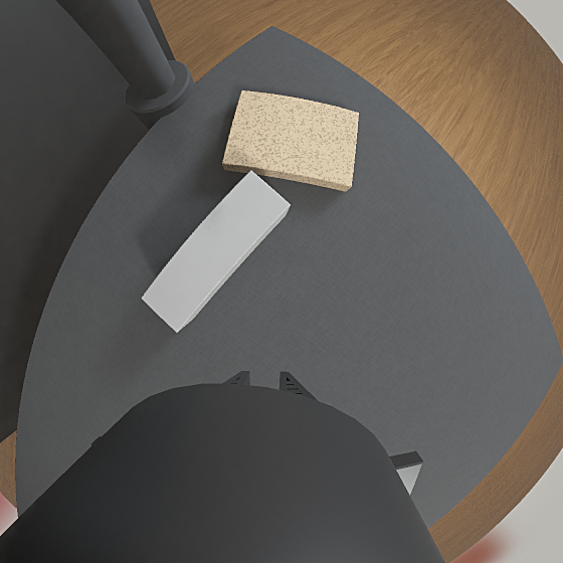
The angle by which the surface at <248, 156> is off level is 0 degrees.
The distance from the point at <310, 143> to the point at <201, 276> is 6.9 in.
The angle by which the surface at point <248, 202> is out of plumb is 90 degrees.
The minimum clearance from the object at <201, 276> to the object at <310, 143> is 0.6 in.
